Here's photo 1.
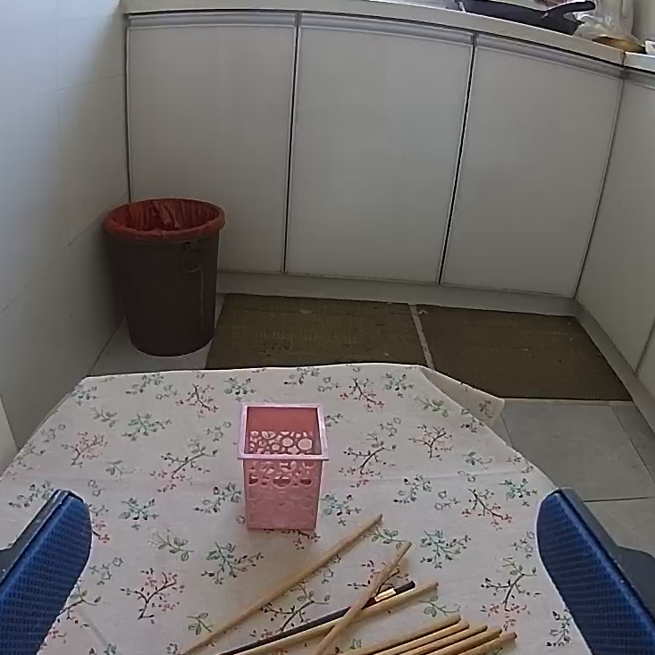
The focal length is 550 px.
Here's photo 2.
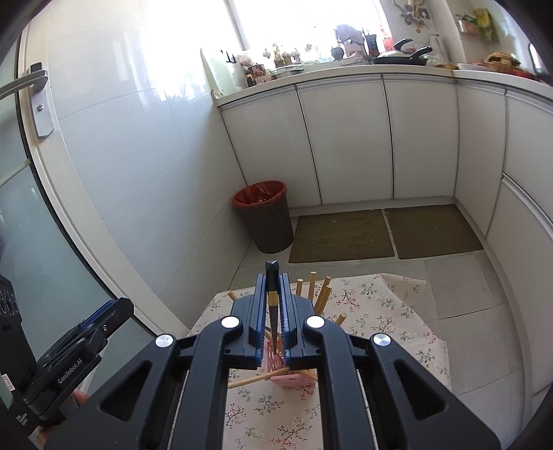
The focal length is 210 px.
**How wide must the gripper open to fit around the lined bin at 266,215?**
Approx. 8.9 inches.

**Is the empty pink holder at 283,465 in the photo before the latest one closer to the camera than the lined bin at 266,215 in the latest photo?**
Yep.

